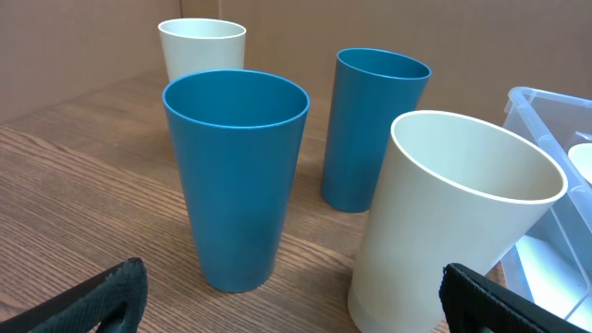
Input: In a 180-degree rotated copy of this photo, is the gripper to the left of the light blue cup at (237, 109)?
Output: yes
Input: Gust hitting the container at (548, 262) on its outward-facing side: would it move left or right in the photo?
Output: left
